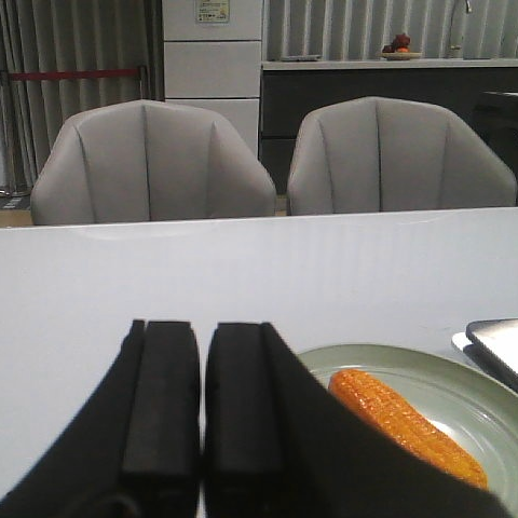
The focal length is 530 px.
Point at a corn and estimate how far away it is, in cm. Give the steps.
Location: (365, 394)
Edges: (335, 373), (487, 484)
Size in pixels = √((487 − 335)² + (484 − 373)²) = 188 px
True size ≈ 12.4 cm
Depth = focal length × true size ÷ size in pixels = 530 × 12.4 ÷ 188 = 35.0 cm
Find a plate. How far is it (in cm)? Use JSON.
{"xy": [475, 409], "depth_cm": 39.7}
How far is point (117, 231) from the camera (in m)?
0.842
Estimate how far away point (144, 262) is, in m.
0.717
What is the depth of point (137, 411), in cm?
8.3
